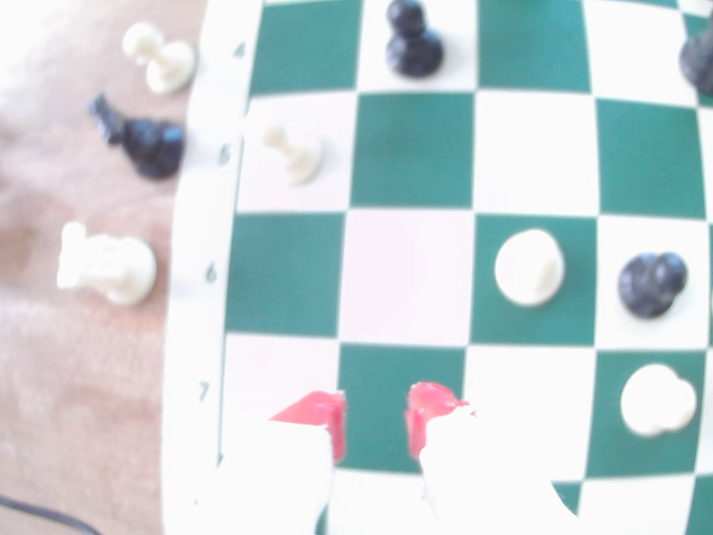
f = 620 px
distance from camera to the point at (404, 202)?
Around 17.6 centimeters.
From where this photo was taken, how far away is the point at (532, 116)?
Around 17.0 centimeters.
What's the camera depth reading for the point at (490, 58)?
Around 17.5 centimeters.
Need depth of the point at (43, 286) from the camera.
Around 20.6 centimeters.
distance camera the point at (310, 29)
Around 19.0 centimeters.
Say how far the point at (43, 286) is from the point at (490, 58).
Around 17.9 centimeters.
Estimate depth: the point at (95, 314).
Around 19.8 centimeters.
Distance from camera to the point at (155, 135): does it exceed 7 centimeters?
Yes.
